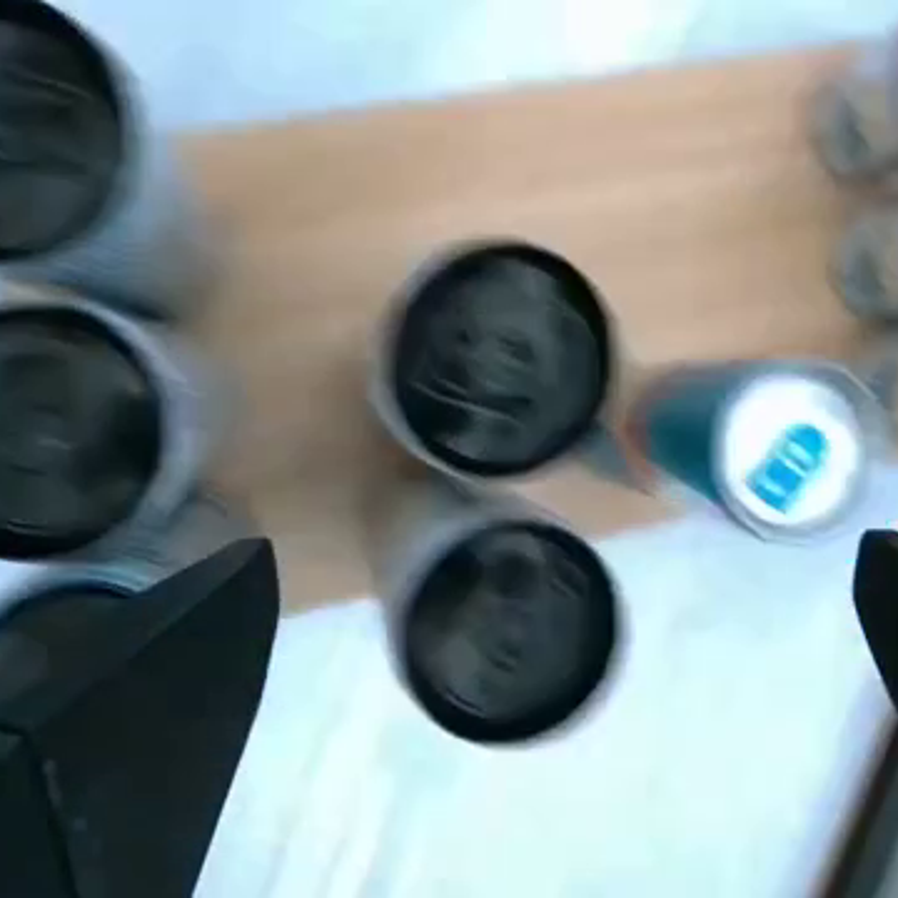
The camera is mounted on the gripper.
Input: Turning the picture 90 degrees anticlockwise into portrait, which half would hold the light wooden board near (644, 170), the bottom or top?
Output: top
Input: To move the light wooden board near (644, 170) to the centre of the picture, should it be slid left or right?
Output: left
